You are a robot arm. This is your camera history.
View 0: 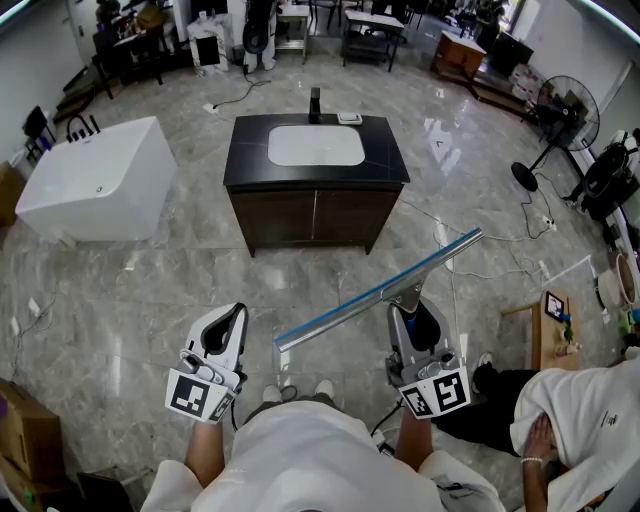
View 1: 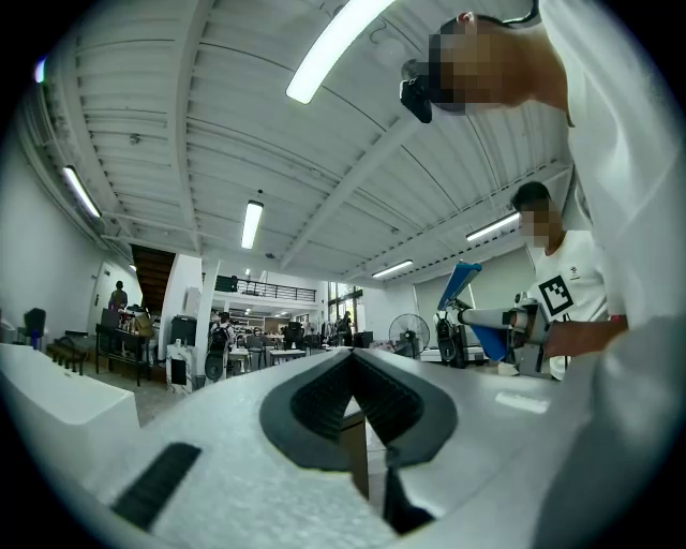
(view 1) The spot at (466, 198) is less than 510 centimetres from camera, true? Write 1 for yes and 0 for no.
1

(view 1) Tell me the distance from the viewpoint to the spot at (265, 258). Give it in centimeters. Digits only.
378

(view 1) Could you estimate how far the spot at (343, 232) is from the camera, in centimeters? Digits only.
289

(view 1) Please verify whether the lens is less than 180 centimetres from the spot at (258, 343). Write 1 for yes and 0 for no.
0

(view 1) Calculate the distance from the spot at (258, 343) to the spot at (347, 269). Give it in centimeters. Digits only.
309

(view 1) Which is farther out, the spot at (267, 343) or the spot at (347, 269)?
spot at (347, 269)

